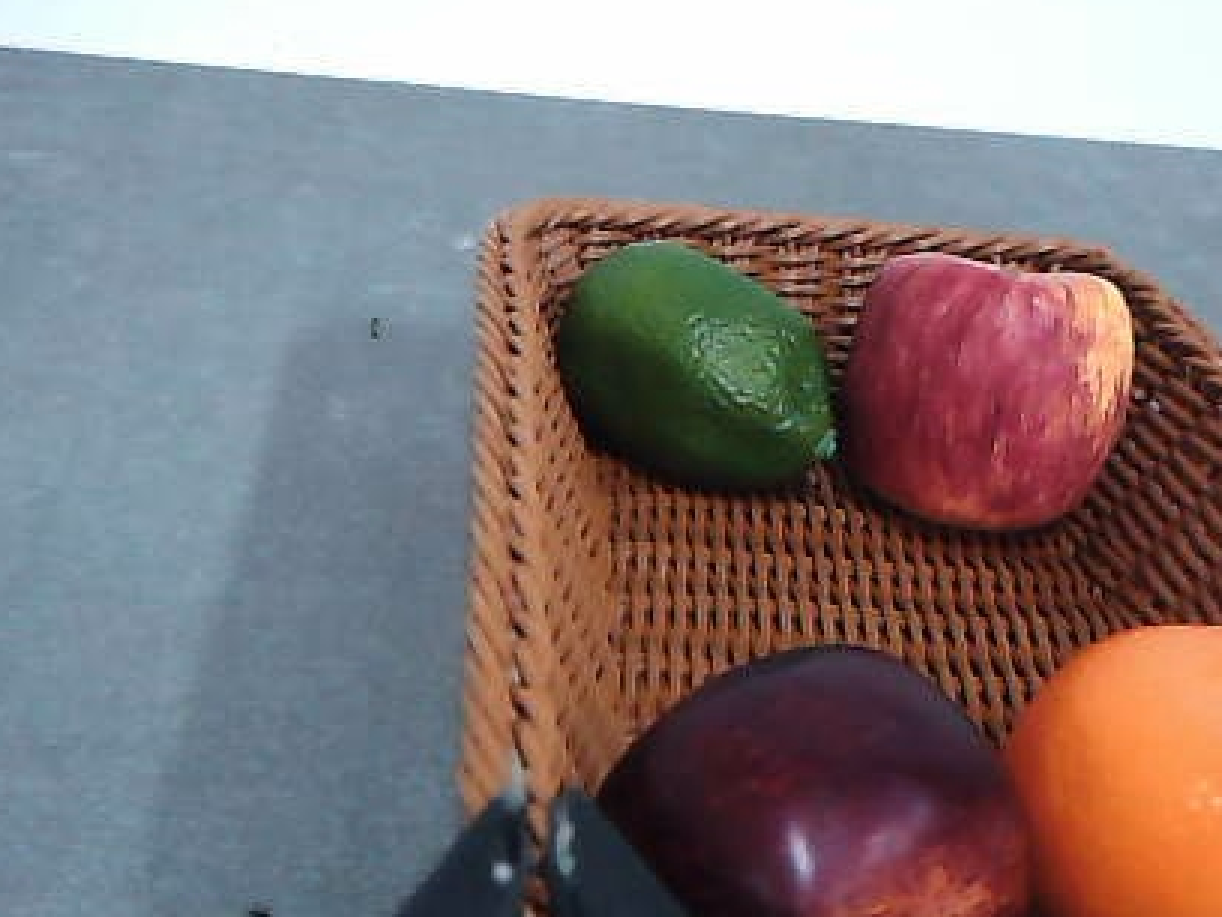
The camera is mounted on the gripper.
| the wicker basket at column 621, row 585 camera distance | 33.3 cm |
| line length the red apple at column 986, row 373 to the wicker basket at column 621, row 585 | 10.2 cm |
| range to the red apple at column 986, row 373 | 33.0 cm |
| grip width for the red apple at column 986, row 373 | 6.9 cm |
